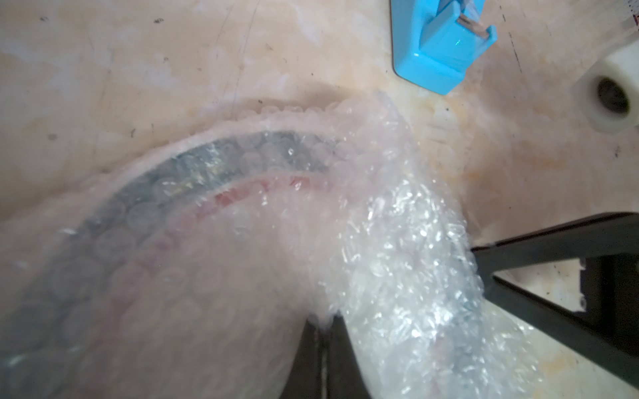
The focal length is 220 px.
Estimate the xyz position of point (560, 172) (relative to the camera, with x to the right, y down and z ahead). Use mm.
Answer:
(221, -22, 206)

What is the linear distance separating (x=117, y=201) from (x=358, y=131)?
0.110 m

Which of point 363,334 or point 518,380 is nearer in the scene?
point 363,334

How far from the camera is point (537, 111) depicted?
8.39 inches

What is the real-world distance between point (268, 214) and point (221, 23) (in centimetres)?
9.9

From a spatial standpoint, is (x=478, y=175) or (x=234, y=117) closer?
(x=234, y=117)

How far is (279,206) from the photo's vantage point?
103 mm

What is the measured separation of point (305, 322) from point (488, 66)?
0.806 feet

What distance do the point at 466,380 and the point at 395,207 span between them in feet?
0.293

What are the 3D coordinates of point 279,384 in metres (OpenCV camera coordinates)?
(-0.016, 0.068, 0.087)

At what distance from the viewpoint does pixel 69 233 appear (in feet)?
0.254

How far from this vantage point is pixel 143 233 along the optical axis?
88 millimetres

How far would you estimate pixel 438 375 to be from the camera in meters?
0.108

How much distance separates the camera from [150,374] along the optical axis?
0.084 m

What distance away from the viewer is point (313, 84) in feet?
0.427

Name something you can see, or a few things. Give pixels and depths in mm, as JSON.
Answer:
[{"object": "bubble wrap", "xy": [398, 241], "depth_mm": 110}, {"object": "bubbles", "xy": [208, 165], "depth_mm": 97}]

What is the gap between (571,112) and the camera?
0.235 m
